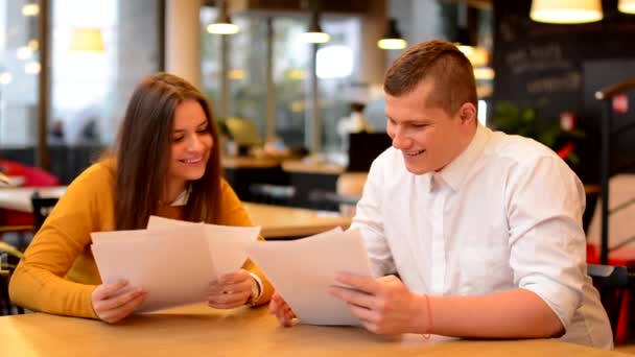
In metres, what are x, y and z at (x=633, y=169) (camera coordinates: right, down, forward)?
(2.68, -0.08, 8.10)

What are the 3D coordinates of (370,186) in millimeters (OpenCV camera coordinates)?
(129, 19, 2338)

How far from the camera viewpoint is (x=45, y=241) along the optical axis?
231 cm

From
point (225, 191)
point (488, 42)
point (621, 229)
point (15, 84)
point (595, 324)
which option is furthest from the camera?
point (488, 42)

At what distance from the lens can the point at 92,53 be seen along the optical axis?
921 centimetres

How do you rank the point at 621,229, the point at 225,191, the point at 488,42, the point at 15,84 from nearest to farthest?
1. the point at 225,191
2. the point at 621,229
3. the point at 15,84
4. the point at 488,42

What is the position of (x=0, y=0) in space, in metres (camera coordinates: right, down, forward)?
(-3.05, -1.71, 9.18)

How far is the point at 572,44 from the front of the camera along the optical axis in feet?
29.4

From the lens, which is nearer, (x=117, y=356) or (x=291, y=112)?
(x=117, y=356)

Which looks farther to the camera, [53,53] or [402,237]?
[53,53]

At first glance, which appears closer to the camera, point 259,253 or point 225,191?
point 259,253

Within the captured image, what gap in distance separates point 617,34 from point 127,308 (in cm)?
740

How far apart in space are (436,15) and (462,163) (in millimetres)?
11148

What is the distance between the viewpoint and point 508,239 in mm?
2043

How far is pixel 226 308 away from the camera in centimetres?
217

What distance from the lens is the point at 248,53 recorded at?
13273mm

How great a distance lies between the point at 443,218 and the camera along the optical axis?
6.93ft

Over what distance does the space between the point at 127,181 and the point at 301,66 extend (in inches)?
442

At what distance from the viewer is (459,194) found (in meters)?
2.09

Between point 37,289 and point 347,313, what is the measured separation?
769 millimetres

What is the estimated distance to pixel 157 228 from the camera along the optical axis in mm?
1936

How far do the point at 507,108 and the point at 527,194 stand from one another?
22.1ft

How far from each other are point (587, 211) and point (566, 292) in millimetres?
5157
